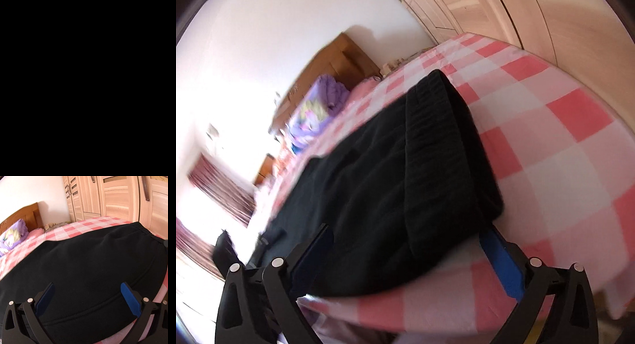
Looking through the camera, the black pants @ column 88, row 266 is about 173 millimeters away.
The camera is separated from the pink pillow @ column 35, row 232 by 1067 millimeters.
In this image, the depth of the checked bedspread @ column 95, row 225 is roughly 410 millimeters.
